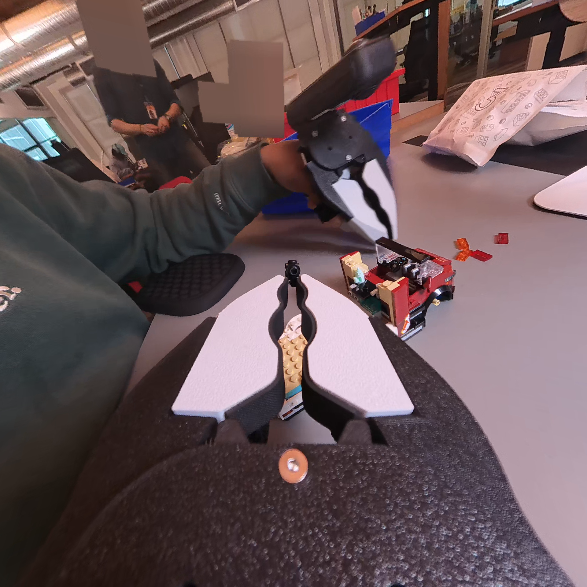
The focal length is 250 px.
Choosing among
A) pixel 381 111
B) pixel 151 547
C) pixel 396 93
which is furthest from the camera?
pixel 396 93

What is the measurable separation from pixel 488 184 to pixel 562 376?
293mm

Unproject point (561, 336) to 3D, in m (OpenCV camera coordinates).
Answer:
(0.178, 0.028, 0.163)

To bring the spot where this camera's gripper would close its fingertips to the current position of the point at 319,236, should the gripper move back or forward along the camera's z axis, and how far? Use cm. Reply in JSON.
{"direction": "forward", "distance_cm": 23.6}

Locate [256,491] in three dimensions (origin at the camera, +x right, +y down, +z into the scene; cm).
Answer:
(-0.7, 3.7, 4.6)

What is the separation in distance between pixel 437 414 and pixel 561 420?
13.3 centimetres

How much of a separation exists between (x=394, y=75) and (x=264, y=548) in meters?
0.98

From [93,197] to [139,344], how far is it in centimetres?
21.0

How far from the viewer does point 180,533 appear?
41mm

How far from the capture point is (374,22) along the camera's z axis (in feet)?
9.24

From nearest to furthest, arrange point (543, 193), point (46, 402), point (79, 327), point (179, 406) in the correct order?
point (179, 406) < point (46, 402) < point (79, 327) < point (543, 193)

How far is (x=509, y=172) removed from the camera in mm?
341

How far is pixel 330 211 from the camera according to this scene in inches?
11.11

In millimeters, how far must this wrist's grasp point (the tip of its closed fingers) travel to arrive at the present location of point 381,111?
498

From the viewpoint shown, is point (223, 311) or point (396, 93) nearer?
point (223, 311)

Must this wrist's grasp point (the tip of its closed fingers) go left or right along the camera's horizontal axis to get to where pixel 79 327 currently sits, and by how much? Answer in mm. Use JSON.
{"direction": "left", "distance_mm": 209}

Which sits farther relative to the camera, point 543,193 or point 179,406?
point 543,193

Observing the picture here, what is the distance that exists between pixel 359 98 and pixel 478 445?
25.4 centimetres

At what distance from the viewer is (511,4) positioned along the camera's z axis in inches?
150.24

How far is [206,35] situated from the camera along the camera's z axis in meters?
4.95

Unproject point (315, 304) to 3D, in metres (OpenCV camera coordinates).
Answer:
(0.009, 0.004, 0.103)

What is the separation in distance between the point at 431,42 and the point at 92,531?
12.936 ft

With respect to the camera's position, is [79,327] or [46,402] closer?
[46,402]

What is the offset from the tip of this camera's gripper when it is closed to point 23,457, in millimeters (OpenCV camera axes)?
(-186, 122, 26)

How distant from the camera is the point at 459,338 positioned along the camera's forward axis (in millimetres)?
184

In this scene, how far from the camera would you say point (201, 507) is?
44mm

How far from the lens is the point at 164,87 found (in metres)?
1.81
